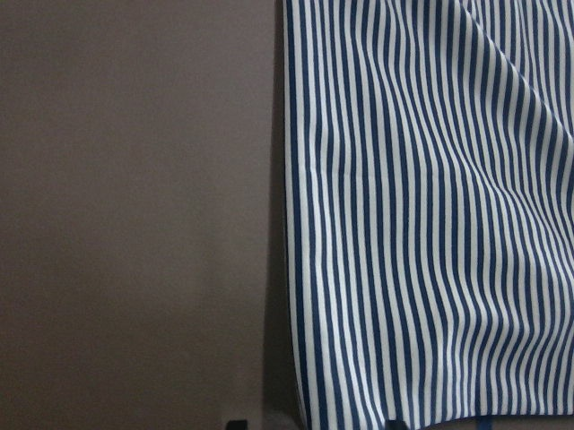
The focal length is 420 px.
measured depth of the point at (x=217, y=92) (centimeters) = 19.2
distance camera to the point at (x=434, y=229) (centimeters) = 21.7
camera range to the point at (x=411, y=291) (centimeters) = 20.4
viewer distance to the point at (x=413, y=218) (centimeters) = 21.4
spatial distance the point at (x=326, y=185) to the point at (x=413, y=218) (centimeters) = 5.0
